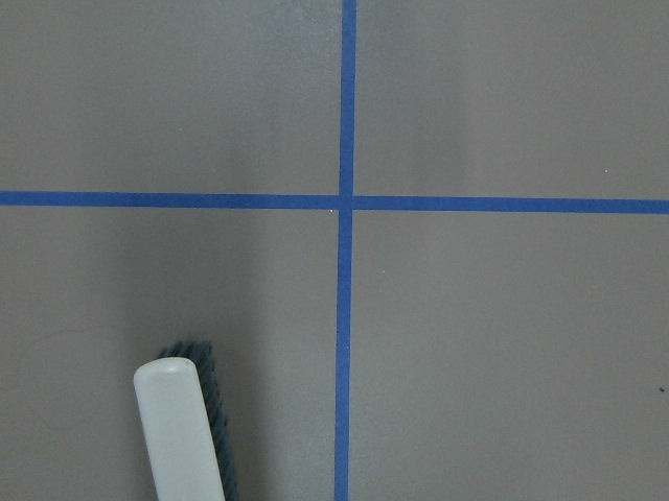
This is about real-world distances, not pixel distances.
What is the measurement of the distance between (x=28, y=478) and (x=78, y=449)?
1.63 inches

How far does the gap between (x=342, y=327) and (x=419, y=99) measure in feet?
0.554

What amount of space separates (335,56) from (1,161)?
0.794 feet

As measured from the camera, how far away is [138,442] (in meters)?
0.339

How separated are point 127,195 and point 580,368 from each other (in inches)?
13.47

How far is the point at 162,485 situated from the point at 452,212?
253mm

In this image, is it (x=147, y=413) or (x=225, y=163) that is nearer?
(x=147, y=413)

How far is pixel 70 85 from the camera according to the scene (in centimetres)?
33.3

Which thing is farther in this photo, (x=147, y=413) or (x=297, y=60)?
(x=297, y=60)

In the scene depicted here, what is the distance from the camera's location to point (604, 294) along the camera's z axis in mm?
344

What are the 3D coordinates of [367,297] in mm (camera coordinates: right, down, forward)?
(22, 35, 340)

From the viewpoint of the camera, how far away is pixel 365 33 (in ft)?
1.103

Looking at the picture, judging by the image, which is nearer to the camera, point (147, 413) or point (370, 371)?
point (147, 413)

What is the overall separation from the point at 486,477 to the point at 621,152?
0.821ft

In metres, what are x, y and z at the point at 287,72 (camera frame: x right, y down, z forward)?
(-0.033, -0.123, 0.336)

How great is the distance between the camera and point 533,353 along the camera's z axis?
34.3 centimetres

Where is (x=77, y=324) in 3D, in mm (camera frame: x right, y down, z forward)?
(-180, 53, 337)

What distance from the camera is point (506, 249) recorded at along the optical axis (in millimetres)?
342

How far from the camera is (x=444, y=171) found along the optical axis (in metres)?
0.339

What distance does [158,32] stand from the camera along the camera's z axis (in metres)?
0.334

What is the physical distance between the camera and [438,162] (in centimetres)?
33.9
